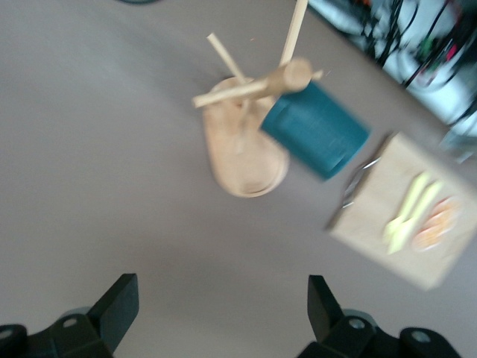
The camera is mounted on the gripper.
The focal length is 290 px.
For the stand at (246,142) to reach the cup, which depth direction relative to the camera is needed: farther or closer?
closer
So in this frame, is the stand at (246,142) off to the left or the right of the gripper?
right
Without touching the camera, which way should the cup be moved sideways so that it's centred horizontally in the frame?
left
